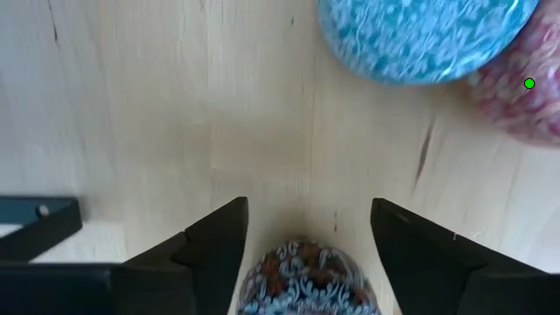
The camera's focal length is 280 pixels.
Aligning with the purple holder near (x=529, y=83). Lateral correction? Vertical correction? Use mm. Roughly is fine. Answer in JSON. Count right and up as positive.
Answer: {"right_mm": 63, "up_mm": 48}
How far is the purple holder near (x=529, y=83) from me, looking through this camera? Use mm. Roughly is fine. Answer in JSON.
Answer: {"value_mm": 83}
